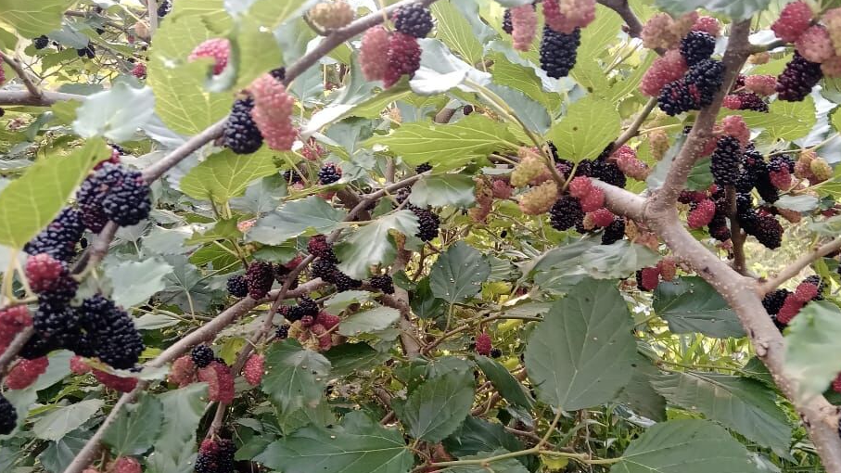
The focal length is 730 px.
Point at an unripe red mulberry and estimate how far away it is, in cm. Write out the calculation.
Pixel: (273, 112)
Opposite edges: (262, 75), (284, 150)
Apparent size = √((284 - 262)² + (150 - 75)²) = 78 px
Real size ≈ 2.5 cm
Distance = focal length · real size / apparent size = 730 · 2.5 / 78 = 23.4 cm
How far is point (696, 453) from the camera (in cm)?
30.8
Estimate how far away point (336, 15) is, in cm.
24.9
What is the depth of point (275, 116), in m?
0.232
